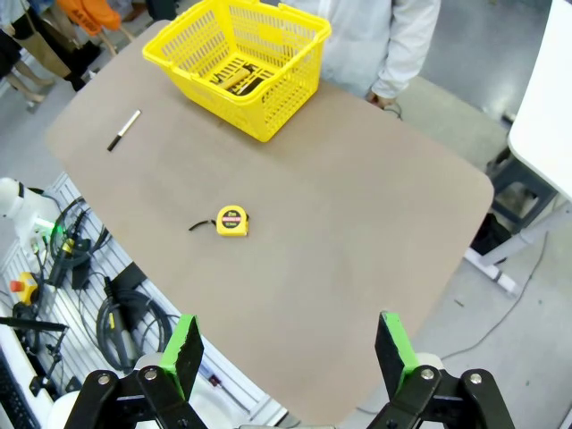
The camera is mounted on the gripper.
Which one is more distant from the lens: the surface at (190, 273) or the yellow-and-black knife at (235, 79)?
Of the surface at (190, 273) and the yellow-and-black knife at (235, 79), the more distant from the viewpoint is the yellow-and-black knife at (235, 79).

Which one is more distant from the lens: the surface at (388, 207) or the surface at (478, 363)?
Of the surface at (388, 207) and the surface at (478, 363), the more distant from the viewpoint is the surface at (478, 363).

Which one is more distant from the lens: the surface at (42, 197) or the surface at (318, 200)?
Of the surface at (42, 197) and the surface at (318, 200), the more distant from the viewpoint is the surface at (42, 197).

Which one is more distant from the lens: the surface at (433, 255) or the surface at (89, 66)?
Of the surface at (433, 255) and the surface at (89, 66), the more distant from the viewpoint is the surface at (89, 66).

